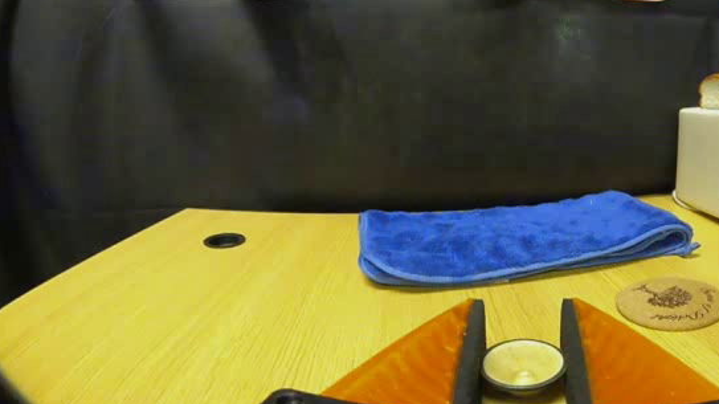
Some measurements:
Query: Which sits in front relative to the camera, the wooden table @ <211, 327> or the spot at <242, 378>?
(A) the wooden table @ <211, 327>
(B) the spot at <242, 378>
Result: B
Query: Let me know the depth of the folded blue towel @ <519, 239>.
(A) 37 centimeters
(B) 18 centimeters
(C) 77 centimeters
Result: A
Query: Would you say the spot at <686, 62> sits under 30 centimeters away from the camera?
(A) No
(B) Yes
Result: A
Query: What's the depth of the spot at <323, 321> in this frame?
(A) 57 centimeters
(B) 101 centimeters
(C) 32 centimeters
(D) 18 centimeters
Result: C
